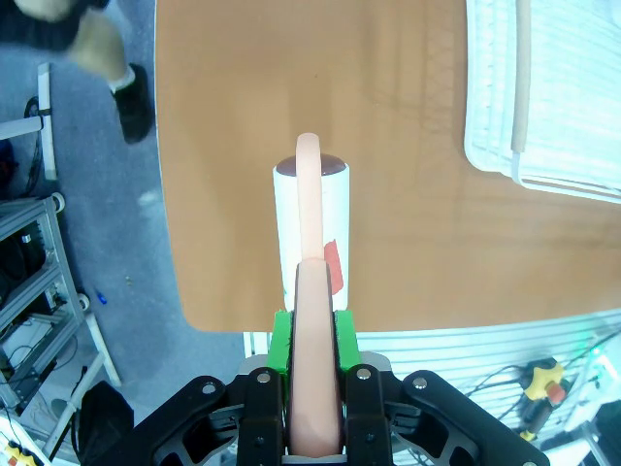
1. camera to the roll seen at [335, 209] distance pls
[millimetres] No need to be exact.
185 mm
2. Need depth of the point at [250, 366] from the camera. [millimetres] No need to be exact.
117 mm
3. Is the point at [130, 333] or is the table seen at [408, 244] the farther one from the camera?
the point at [130, 333]
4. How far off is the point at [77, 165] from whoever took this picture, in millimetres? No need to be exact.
1200 mm
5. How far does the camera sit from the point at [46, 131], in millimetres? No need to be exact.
1108 mm
